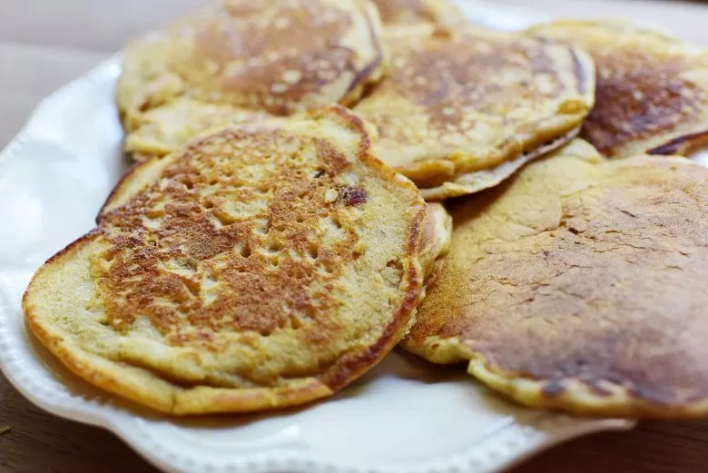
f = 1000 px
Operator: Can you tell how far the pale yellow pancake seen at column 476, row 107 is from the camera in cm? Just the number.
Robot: 34.3
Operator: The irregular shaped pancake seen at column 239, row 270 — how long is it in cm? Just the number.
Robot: 11.8
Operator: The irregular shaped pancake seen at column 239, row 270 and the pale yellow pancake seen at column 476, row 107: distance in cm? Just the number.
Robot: 10.7
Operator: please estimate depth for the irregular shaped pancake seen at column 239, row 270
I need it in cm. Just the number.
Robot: 29.0
